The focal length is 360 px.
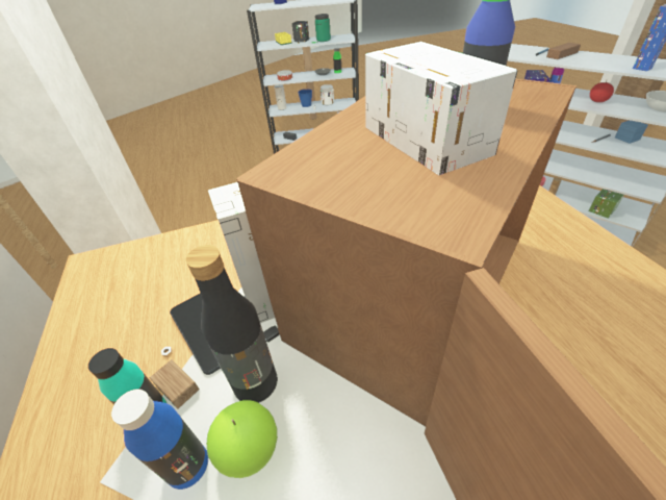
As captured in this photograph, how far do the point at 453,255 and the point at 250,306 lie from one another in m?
0.225

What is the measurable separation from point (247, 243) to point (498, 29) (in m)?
0.361

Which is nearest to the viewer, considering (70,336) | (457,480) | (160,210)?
(457,480)

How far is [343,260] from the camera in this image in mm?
324

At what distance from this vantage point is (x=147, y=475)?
0.405m

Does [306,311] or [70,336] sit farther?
[70,336]

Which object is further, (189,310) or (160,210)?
(160,210)

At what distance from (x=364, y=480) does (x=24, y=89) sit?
1290 millimetres

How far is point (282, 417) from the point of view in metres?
0.444

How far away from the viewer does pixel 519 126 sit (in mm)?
395

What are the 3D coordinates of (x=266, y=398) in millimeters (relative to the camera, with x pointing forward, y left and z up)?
(463, 85, -191)

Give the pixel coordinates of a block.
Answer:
(174,383)

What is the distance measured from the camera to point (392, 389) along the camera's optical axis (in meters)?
0.416

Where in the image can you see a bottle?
(232,328)

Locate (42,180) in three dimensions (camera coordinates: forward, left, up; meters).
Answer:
(1.161, 0.939, 0.224)

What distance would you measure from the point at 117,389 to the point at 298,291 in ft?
0.718

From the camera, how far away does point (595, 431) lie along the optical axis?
0.165 meters

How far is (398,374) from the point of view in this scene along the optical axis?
1.276ft

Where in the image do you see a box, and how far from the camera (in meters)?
[437,104], 0.299 meters

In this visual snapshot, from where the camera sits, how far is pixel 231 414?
1.253 feet
